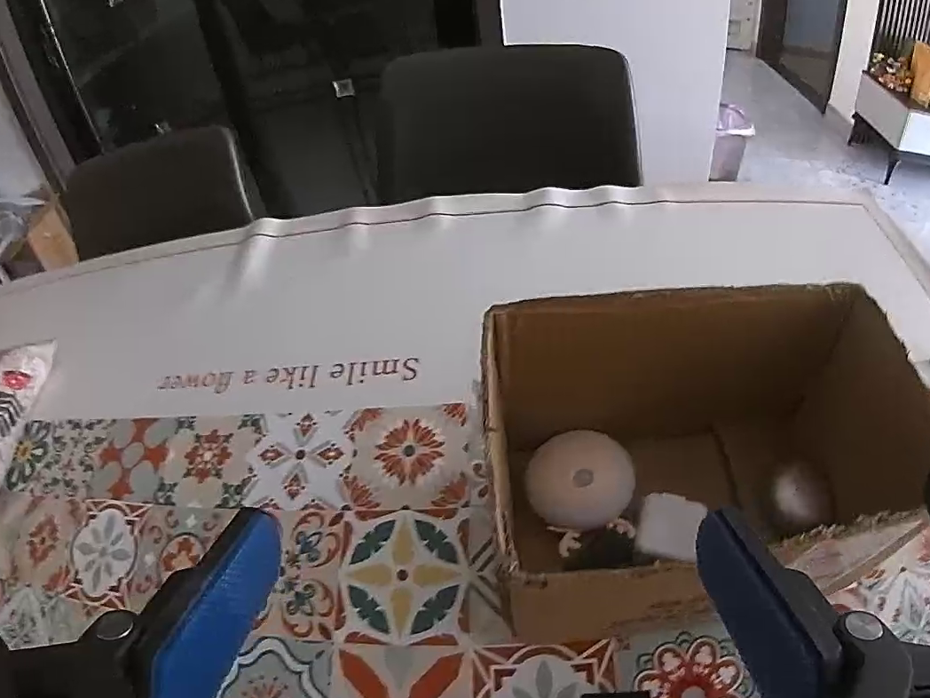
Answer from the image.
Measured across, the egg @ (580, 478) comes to 7.1 centimeters.
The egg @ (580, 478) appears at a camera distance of 33.1 centimeters.
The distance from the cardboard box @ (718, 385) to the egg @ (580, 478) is 10.9 centimeters.
